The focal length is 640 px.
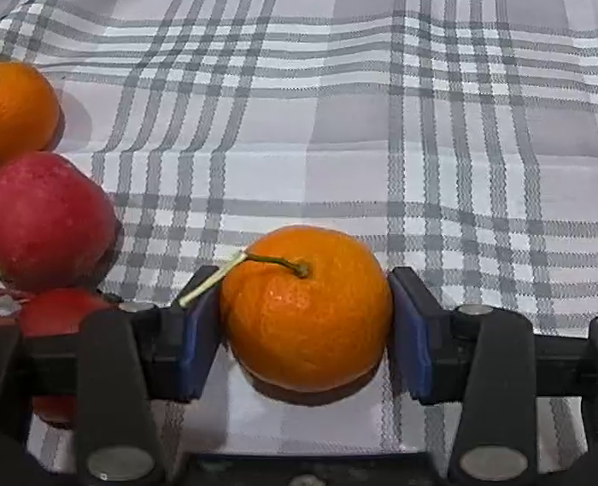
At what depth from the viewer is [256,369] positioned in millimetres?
133

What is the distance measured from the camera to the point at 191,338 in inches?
4.23

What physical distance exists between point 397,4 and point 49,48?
0.486ft

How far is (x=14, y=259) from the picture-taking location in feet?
0.532

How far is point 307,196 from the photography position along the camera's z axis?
194 mm

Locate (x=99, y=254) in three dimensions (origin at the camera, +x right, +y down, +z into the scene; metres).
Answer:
(-0.057, 0.005, 0.178)

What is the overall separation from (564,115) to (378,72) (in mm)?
68

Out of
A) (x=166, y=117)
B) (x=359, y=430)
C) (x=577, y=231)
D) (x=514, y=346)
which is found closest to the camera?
(x=514, y=346)

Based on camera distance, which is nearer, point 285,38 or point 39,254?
point 39,254

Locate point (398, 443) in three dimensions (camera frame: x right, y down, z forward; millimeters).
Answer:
(24, 50, 151)

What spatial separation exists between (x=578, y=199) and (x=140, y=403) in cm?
15.5

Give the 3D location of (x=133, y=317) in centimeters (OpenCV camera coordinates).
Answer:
(-2.7, 1.3, 10.3)

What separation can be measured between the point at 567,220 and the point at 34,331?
15.1cm

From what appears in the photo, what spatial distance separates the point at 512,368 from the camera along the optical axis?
81 mm

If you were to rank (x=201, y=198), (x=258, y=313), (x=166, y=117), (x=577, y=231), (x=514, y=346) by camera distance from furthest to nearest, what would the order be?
(x=166, y=117)
(x=201, y=198)
(x=577, y=231)
(x=258, y=313)
(x=514, y=346)

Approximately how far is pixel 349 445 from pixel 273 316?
0.158 feet

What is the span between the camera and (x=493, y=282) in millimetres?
171

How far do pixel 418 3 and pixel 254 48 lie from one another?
0.070m

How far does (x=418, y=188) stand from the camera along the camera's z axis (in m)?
0.189

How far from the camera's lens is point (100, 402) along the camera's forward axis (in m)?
0.072

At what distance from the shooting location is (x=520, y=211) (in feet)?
0.604

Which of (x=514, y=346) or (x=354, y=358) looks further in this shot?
(x=354, y=358)

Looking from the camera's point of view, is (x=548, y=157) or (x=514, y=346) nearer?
(x=514, y=346)
